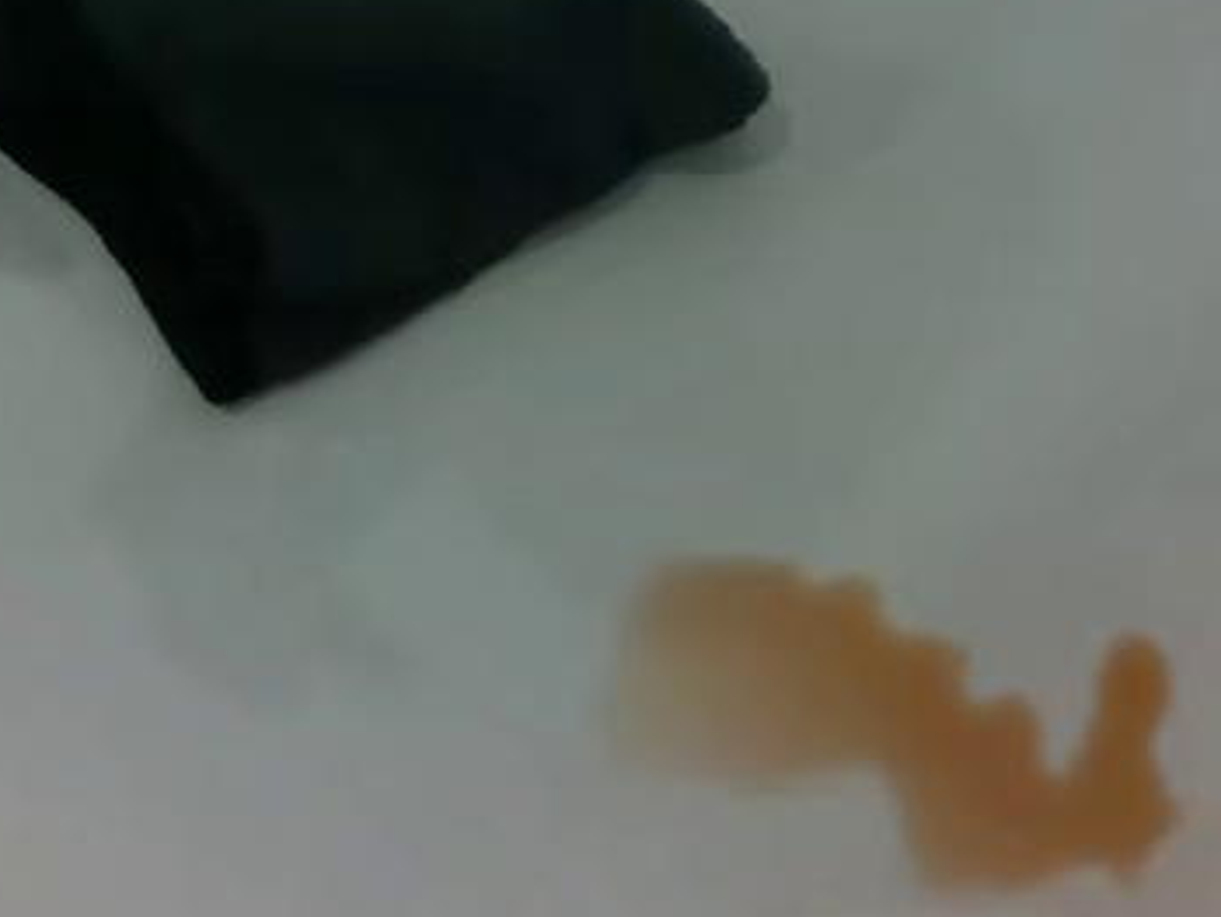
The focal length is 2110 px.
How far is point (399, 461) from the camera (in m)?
0.305
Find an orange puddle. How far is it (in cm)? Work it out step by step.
Position in the image: (765, 678)
Opposite edges: (619, 674), (1165, 786)
Span in pixels = sqrt((1165 - 619)^2 + (786 - 674)^2) = 557 px
Actual span ≈ 7.1 cm
Depth = focal length * actual span / span in pixels = 2110 * 7.1 / 557 = 26.9 cm
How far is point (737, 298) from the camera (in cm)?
31.5
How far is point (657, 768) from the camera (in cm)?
27.6
